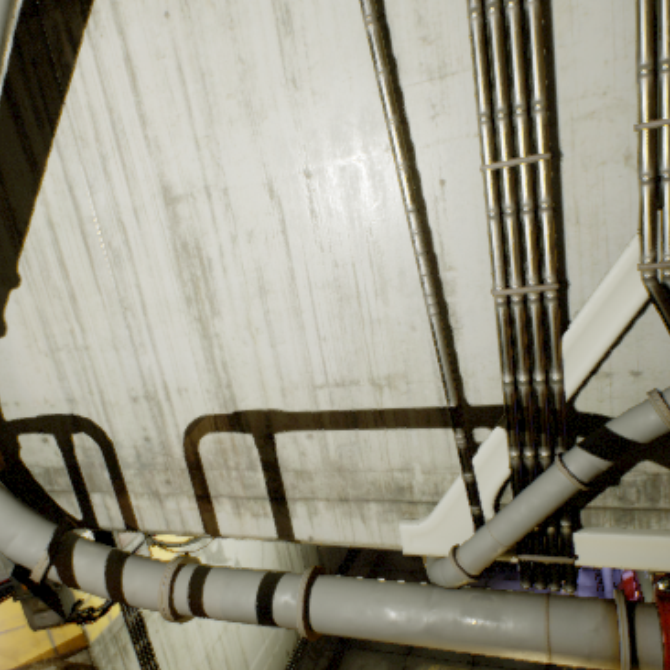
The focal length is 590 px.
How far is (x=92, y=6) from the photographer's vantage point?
474 cm

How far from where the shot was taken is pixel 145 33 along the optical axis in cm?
466

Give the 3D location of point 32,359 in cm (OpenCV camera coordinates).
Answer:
(-317, 28, 603)

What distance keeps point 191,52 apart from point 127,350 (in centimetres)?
266

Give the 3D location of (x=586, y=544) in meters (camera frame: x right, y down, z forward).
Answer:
(1.94, 1.64, 4.48)

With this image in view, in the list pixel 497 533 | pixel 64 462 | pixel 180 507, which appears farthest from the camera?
pixel 64 462

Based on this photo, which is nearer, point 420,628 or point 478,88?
point 478,88

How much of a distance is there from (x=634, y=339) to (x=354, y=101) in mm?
2555

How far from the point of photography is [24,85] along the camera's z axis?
5.15 metres

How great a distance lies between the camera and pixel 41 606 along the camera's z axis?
6.68 metres

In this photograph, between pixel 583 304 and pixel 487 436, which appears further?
pixel 487 436

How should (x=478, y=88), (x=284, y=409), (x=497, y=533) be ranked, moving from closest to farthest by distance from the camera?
(x=478, y=88)
(x=497, y=533)
(x=284, y=409)

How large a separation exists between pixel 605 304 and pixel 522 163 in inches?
42.7

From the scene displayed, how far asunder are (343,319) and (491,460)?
1612mm

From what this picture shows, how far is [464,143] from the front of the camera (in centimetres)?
412

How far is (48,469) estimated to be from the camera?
6.43 meters

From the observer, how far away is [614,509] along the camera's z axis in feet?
14.6

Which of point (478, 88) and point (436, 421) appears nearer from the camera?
point (478, 88)

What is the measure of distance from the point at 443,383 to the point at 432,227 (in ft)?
3.80

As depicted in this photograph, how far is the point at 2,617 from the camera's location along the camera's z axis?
6927 millimetres

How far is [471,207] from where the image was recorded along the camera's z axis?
421 cm

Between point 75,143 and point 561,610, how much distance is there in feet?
18.0

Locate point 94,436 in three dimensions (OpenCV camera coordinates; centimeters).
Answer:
(-255, 109, 604)
